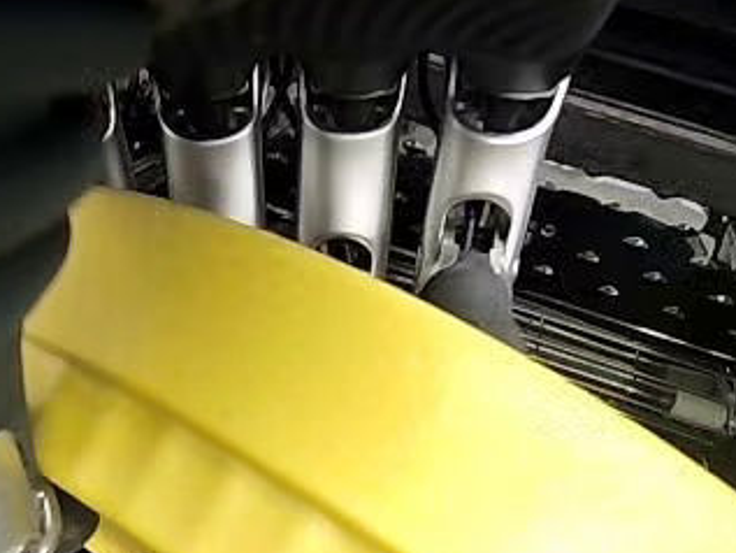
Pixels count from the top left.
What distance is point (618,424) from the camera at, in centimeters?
7.6
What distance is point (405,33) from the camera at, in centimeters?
9.1
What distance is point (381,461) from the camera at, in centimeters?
7.6
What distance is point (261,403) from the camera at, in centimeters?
7.8
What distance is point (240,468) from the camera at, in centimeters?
7.9
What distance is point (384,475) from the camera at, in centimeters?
7.6
